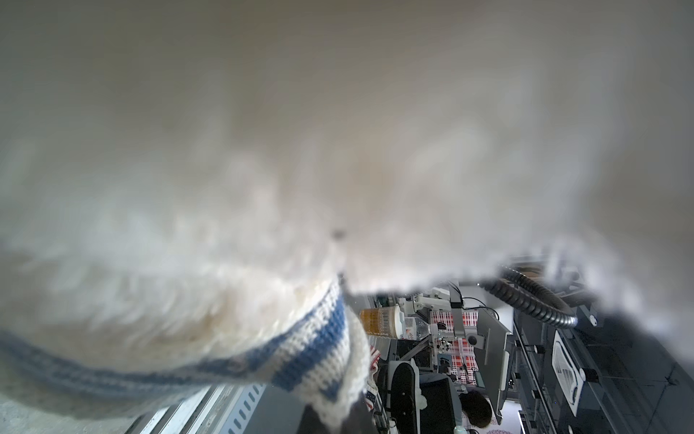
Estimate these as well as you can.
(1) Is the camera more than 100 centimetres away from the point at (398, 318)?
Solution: no
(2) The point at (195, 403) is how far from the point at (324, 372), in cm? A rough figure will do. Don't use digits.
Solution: twenty-nine centimetres
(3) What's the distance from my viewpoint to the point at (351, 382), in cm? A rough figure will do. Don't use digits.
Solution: seven centimetres
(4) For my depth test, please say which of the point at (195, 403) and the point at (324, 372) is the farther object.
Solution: the point at (195, 403)
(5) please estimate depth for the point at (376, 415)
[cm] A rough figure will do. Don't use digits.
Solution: ninety-eight centimetres
